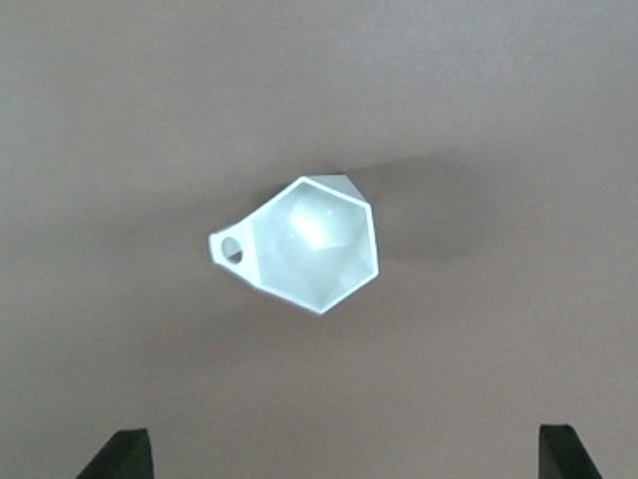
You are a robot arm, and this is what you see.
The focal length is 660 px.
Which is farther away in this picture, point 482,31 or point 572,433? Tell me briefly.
Point 482,31 is further.

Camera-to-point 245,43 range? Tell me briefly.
Depth: 48cm.

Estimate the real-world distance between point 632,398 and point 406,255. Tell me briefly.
Straight line: 21cm.

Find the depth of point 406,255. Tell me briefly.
I'd say 50cm.

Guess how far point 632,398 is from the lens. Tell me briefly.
The camera is 50cm from point 632,398.

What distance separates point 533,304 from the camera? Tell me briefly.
Approximately 50cm.

